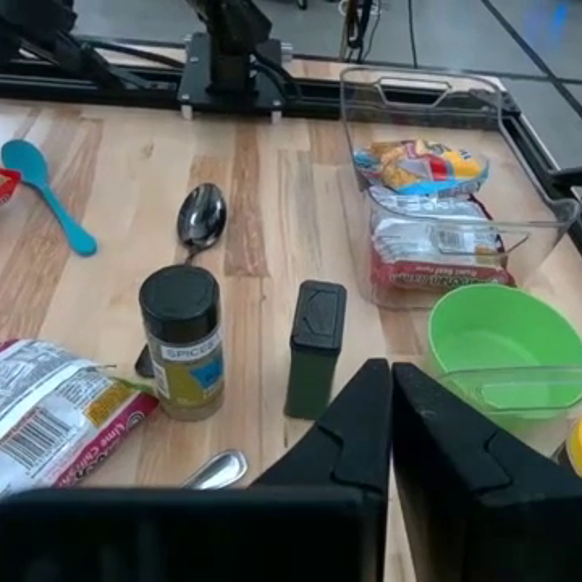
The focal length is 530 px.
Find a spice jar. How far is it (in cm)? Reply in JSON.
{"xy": [178, 293], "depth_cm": 29.2}
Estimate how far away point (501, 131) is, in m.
0.70
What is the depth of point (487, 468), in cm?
6.3
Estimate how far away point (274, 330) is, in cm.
42.2
